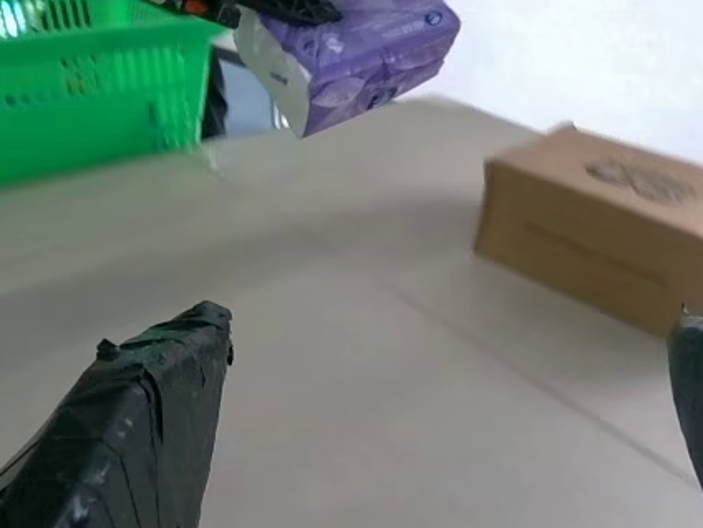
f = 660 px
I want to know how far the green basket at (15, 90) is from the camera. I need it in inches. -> It's 21.8in away.
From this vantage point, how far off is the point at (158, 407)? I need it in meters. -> Roughly 0.072m from the viewpoint.
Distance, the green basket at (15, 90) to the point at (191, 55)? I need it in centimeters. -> Somewhere around 15.8cm.
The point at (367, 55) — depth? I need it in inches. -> 15.9in from the camera.
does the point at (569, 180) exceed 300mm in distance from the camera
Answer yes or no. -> yes
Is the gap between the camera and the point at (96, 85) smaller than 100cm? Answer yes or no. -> yes
